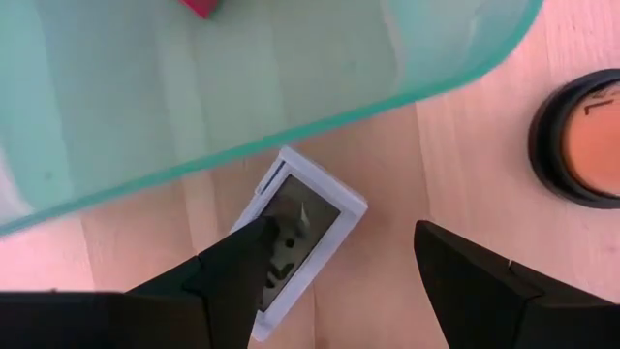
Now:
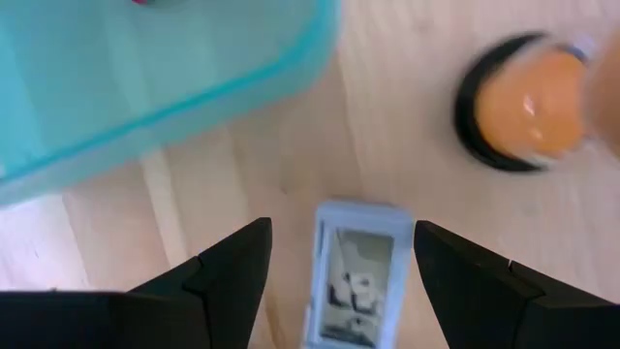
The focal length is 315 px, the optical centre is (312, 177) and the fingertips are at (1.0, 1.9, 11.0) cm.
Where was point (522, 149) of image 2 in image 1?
[608, 179]
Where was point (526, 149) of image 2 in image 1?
[612, 179]
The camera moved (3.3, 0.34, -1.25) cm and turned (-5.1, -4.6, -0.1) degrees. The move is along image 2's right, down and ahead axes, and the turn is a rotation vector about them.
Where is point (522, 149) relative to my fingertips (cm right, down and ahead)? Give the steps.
Match in image 1: (608, 179)
Lens distortion: small
With the camera's turn undone = (608, 179) rotated by (5.1, 4.6, 0.1) degrees = (661, 150)
Parallax in x = 661 - 522 = 139 px
Pixels from centre = 661 - 312 = 349 px
Depth = (focal length · move right - pixels from centre · move ahead) / parallax = (315 · 3.3 - 349 · (-1.25)) / 139 = (1039.5 - (-436.25)) / 139 = 1475.75 / 139 = 10.6 cm
Right of the camera = (x - centre x) · depth / focal length = (522 - 312) · 10.6 / 315 = 7.1 cm
Down from the camera = (y - centre y) · depth / focal length = (149 - 177) · 10.6 / 315 = -0.9 cm
From the fingertips = (right, down, depth) - fingertips = (7.1, -0.9, 10.6) - (1.0, 1.9, 11.0) = (6.1, -2.8, -0.4) cm
If I closed now, would that point be between the fingertips? no
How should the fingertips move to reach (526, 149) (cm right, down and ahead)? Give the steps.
Match in image 1: (612, 179)
Lens distortion: small
With the camera's turn undone = (612, 179) rotated by (5.1, 4.6, 0.1) degrees = (666, 150)
Parallax in x = 666 - 526 = 140 px
Pixels from centre = 666 - 312 = 354 px
Depth = (focal length · move right - pixels from centre · move ahead) / parallax = (315 · 3.3 - 354 · (-1.25)) / 140 = (1039.5 - (-442.5)) / 140 = 1482 / 140 = 10.6 cm
Right of the camera = (x - centre x) · depth / focal length = (526 - 312) · 10.6 / 315 = 7.2 cm
Down from the camera = (y - centre y) · depth / focal length = (149 - 177) · 10.6 / 315 = -0.9 cm
From the fingertips = (right, down, depth) - fingertips = (7.2, -0.9, 10.6) - (1.0, 1.9, 11.0) = (6.2, -2.8, -0.4) cm
If I closed now, would that point be between the fingertips? no
